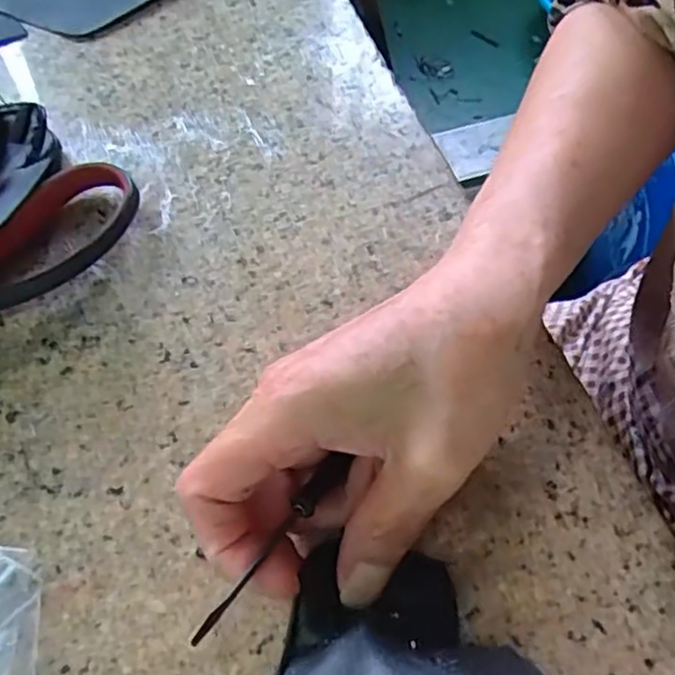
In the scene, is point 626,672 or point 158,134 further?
point 158,134

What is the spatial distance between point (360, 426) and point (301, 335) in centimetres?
8.8

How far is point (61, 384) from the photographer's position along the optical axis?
0.829ft

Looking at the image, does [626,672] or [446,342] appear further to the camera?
[626,672]

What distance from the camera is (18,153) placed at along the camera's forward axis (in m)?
0.262

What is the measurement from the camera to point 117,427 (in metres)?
0.245

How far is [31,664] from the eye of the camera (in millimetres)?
206

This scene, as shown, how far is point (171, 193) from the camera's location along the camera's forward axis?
29.9 cm

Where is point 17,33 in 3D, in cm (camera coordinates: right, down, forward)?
(-17.0, -16.2, 35.1)

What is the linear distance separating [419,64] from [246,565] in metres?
1.484

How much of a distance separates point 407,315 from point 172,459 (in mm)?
107

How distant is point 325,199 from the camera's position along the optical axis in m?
0.300

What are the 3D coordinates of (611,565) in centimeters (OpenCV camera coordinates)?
(9.0, 7.5, 22.2)

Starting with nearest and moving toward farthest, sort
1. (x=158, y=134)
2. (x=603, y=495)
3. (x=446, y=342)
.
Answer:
(x=446, y=342) → (x=603, y=495) → (x=158, y=134)

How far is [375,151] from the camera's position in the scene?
31.4cm

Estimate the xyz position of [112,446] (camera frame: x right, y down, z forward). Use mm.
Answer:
(-81, 39, 241)

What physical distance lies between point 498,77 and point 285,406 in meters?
1.509

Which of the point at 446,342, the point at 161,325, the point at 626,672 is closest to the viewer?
the point at 446,342

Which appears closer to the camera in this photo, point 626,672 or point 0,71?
point 626,672

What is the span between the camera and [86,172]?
0.288 meters

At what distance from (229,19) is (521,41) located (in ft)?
4.622

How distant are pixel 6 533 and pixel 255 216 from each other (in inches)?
6.14

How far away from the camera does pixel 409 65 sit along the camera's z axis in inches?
58.49
